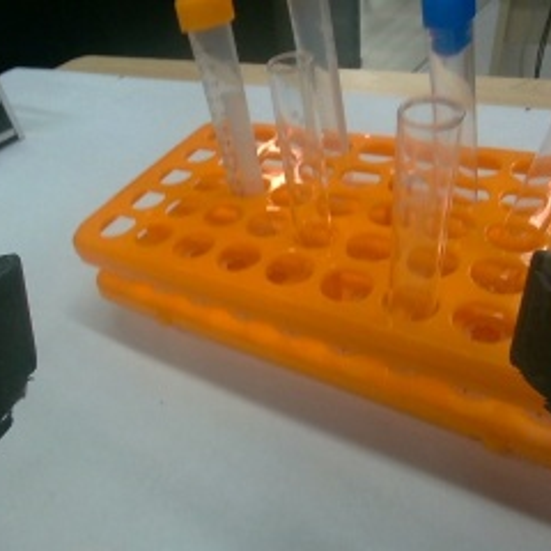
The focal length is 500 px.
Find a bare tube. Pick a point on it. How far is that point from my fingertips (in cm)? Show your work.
Where the fingertips would meet: at (274, 304), depth ≈ 11.2 cm
Bare tube: at (295, 111), depth ≈ 17.3 cm
Ahead = object depth − fingertip depth = 17.3 − 11.2 = 6.1 cm
Right of the fingertips ≈ 1.2 cm
Down from the fingertips ≈ -6.3 cm
Total distance = √(ahead² + right² + down²) = √(6.1² + 1.2² + (-6.3)²) = 8.9 cm
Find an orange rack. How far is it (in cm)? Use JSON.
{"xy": [205, 262], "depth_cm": 19.6}
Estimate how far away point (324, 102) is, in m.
0.23
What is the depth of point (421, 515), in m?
0.16
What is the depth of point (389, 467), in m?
0.17
